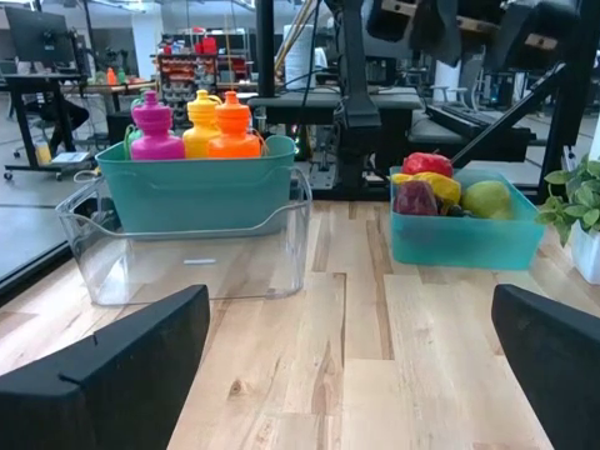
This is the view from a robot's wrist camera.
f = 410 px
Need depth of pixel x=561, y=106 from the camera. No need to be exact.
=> 65 cm
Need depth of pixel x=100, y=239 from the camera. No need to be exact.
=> 40 cm
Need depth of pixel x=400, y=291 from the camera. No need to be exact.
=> 45 cm
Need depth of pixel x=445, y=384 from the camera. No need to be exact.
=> 32 cm
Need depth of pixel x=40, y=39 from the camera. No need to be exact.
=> 365 cm
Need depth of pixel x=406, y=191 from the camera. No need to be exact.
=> 50 cm
